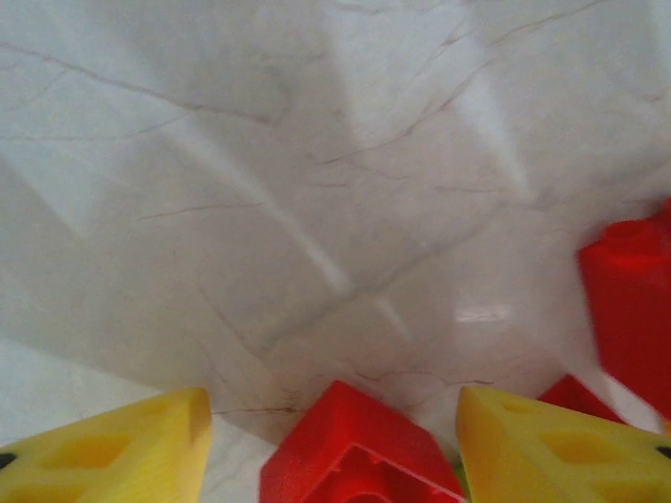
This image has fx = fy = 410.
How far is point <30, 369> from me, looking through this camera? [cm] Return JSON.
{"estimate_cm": 8.8}
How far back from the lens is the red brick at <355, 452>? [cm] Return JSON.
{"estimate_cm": 8.5}
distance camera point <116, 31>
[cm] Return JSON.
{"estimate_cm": 7.2}
